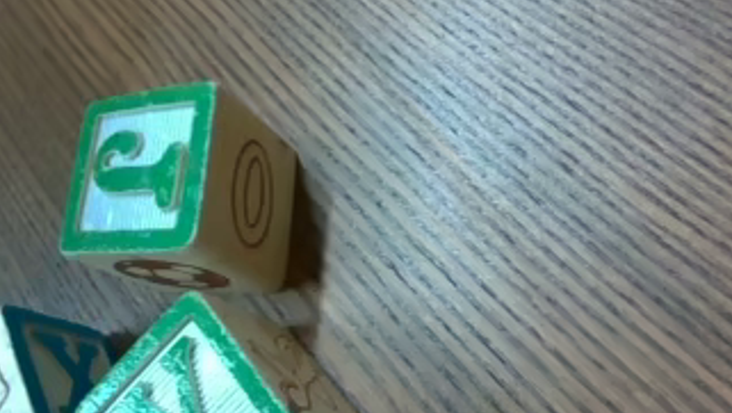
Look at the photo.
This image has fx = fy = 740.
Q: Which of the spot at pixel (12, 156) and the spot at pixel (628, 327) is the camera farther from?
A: spot at pixel (12, 156)
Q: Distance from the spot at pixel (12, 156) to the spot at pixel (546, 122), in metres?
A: 0.13
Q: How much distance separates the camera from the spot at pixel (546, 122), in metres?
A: 0.13
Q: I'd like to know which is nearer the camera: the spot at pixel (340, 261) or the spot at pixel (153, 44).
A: spot at pixel (340, 261)
